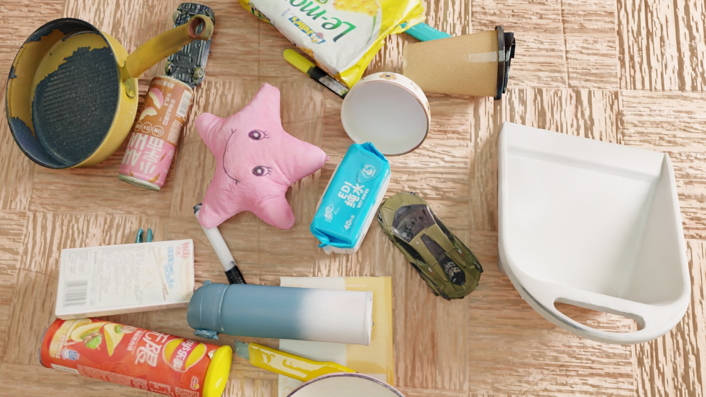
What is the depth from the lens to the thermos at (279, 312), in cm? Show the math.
Edges: (187, 307), (372, 320)
Physical size across the line of sight ≈ 22.3 cm
Size in the image = √((372 − 187)² + (320 − 307)²) = 185 px
Focal length ≈ 510 px
Distance = focal length × physical size / size in the image = 510 × 22.3 / 185 = 61.5 cm
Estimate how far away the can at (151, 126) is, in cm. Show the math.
Edges: (174, 78), (137, 186)
Physical size across the line of sight ≈ 15.2 cm
Size in the image = √((174 − 137)² + (186 − 78)²) = 114 px
Distance = focal length × physical size / size in the image = 510 × 15.2 / 114 = 68.0 cm
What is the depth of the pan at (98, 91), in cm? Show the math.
Edges: (194, 15), (65, 168)
Physical size across the line of sight ≈ 24.9 cm
Size in the image = √((194 − 65)² + (168 − 15)²) = 200 px
Distance = focal length × physical size / size in the image = 510 × 24.9 / 200 = 63.5 cm
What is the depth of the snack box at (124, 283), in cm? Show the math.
Edges: (57, 284), (194, 273)
Physical size across the line of sight ≈ 17.0 cm
Size in the image = √((194 − 57)² + (284 − 273)²) = 137 px
Distance = focal length × physical size / size in the image = 510 × 17.0 / 137 = 63.3 cm
